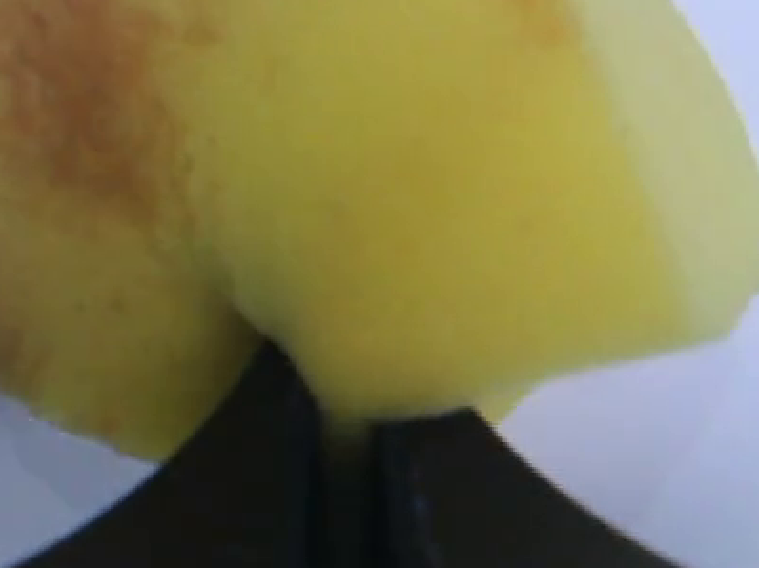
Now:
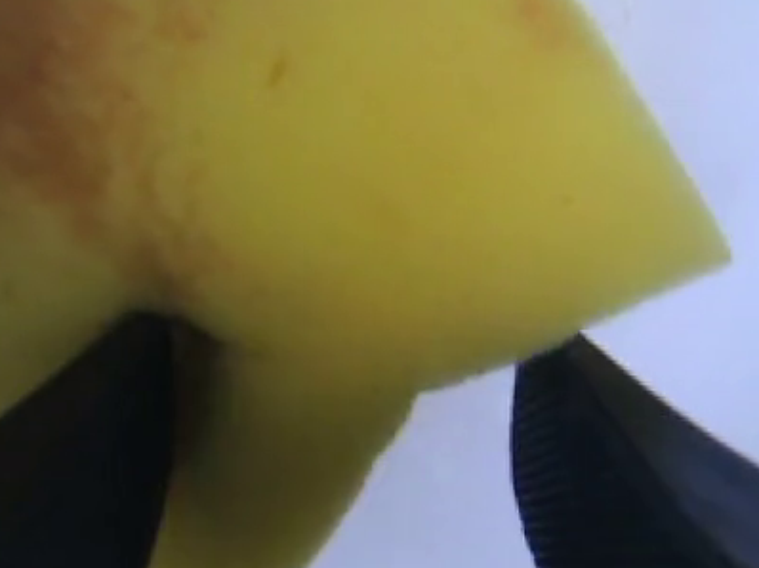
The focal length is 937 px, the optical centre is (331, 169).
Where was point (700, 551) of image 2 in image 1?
on the gripper
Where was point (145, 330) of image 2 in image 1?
on the gripper
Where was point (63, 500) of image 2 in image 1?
on the gripper
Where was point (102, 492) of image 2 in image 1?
on the gripper
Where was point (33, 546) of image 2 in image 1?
on the gripper
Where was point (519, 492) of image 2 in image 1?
on the gripper
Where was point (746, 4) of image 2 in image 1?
out of view
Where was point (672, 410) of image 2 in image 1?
on the gripper
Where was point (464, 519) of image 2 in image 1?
out of view
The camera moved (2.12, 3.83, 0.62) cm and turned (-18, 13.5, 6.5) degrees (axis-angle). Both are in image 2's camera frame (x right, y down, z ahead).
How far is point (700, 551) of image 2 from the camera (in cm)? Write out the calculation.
In image 1: it moves with the camera, so can't triangulate
Depth ≈ 6.6 cm
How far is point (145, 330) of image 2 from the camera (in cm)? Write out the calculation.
In image 1: it moves with the camera, so can't triangulate
Depth ≈ 11.0 cm
